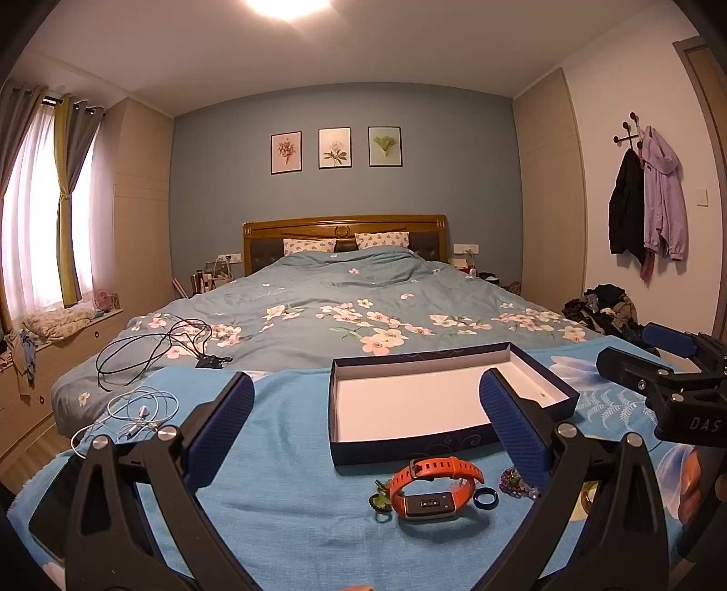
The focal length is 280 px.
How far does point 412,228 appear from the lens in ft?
7.720

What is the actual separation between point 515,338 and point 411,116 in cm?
233.4

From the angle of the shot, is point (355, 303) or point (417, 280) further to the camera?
point (417, 280)

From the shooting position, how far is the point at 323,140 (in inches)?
88.57

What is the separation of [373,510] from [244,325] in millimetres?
884

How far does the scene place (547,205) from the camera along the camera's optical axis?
2006 mm

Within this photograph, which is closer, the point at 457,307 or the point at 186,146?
the point at 457,307

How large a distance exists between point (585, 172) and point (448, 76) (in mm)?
1497

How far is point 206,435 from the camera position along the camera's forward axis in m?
0.069

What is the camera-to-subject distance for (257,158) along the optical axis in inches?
89.04

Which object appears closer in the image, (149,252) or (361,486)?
(361,486)

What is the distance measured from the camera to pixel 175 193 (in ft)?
7.480

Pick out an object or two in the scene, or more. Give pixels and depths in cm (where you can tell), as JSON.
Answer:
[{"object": "shallow dark-blue box", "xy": [411, 450], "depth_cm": 23.8}, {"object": "dark ring", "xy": [485, 499]}, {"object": "floral bed", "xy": [364, 300], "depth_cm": 111.0}, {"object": "green trinket", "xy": [380, 500], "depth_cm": 18.5}, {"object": "orange watch band", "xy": [432, 487]}, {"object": "blue cloth", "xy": [282, 478], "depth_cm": 21.3}]

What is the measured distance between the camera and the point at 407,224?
2357mm

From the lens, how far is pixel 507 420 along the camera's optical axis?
82 mm

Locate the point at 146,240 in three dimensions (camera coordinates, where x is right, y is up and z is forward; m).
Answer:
(-2.059, 0.503, 1.998)

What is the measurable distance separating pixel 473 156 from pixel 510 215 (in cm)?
68.2

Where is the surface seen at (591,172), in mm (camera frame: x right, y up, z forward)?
(1635, 883, 1388)
